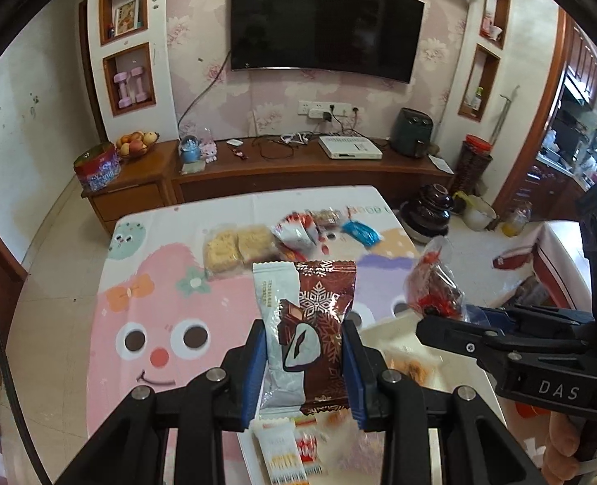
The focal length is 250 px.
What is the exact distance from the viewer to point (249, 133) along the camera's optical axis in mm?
1473

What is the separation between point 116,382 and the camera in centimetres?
27.2

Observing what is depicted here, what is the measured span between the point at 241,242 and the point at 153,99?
1.233 meters

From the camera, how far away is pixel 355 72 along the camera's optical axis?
1.218 meters

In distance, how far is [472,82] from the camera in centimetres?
123.6

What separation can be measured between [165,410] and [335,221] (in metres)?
0.473

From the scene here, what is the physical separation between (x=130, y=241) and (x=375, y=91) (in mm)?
1579

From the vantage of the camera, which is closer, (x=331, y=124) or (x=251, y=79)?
(x=251, y=79)

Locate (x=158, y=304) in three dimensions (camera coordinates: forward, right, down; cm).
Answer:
(37.6, -23.9, 10.1)

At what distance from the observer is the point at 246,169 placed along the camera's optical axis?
48.23 inches

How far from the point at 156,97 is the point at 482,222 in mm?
2267

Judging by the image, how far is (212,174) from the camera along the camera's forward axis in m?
1.205

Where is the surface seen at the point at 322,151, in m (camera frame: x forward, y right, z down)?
(1.394, 0.133, -0.522)

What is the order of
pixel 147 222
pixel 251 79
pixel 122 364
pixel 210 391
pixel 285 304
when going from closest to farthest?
pixel 210 391
pixel 285 304
pixel 122 364
pixel 147 222
pixel 251 79

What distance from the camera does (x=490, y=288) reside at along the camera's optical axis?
125.5 cm

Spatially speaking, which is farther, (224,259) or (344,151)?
(344,151)

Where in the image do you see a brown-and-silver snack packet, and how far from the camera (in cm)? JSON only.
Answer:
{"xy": [308, 335], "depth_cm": 10.7}

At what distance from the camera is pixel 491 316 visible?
0.131 m
